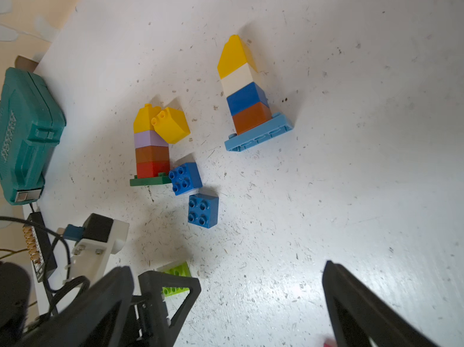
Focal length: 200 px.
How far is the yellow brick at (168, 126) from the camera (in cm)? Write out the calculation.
Physical size ≈ 4.2 cm
Edges: (158, 134), (185, 115)
Size in the image = √((185 - 158)² + (134 - 115)²) = 33 px
Distance from the camera = focal length × physical size / size in the image = 200 × 4.2 / 33 = 25.5 cm
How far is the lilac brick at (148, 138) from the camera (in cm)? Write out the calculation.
Physical size ≈ 3.8 cm
Edges: (134, 139), (161, 138)
Size in the image = √((161 - 134)² + (139 - 138)²) = 27 px
Distance from the camera = focal length × physical size / size in the image = 200 × 3.8 / 27 = 28.1 cm
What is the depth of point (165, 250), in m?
0.291
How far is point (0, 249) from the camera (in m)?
0.554
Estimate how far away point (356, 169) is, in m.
0.178
